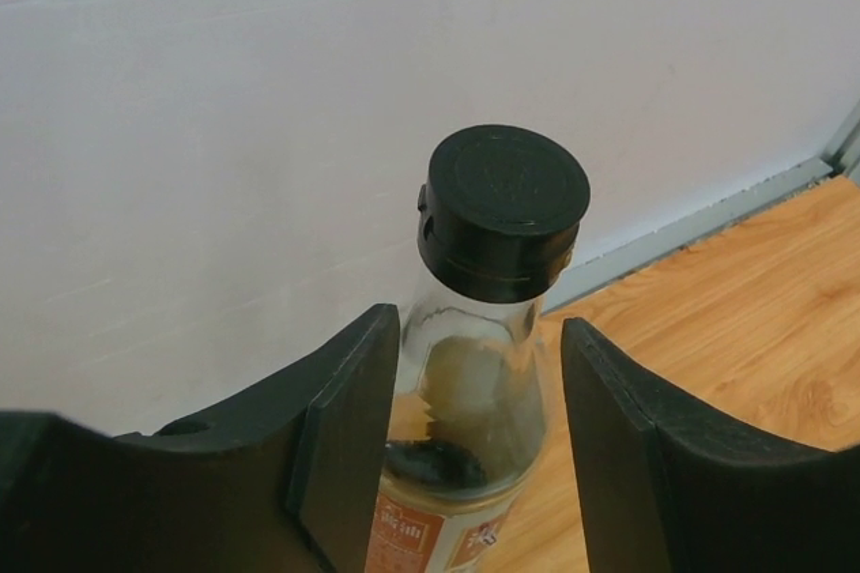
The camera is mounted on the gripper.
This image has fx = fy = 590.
In 3D, how far are the fingertips from the tall black-capped bottle? Round it.
5 cm
